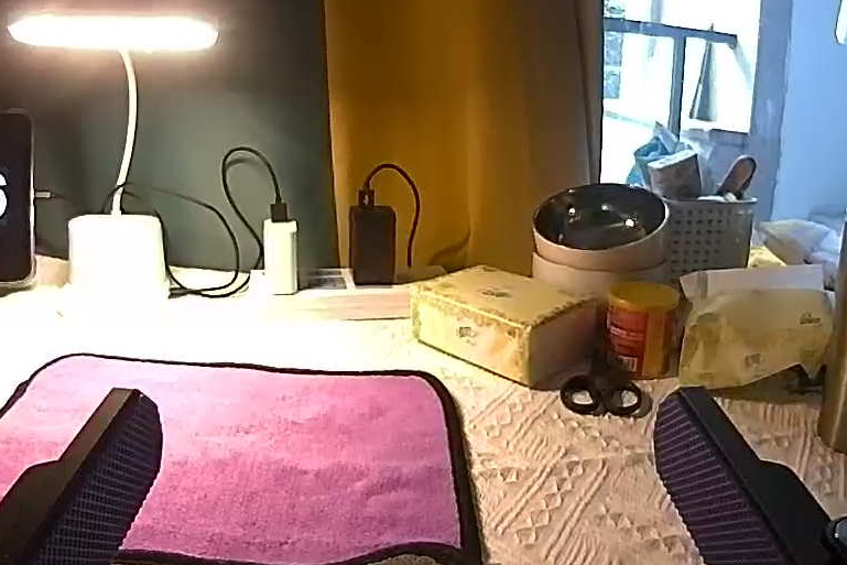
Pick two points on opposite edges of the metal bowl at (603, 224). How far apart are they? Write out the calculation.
True size: about 11.9 cm
Edges: (533, 227), (665, 227)
Size in pixels = 665 - 533 = 132 px
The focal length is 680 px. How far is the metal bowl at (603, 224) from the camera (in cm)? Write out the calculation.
Distance from the camera = focal length * true size / size in pixels = 680 * 11.9 / 132 = 61.3 cm
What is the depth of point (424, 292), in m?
0.54
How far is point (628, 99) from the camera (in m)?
2.50
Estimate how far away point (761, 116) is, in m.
2.23
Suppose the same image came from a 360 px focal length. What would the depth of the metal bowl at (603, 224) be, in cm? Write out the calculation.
Distance from the camera = focal length * true size / size in pixels = 360 * 11.9 / 132 = 32.5 cm
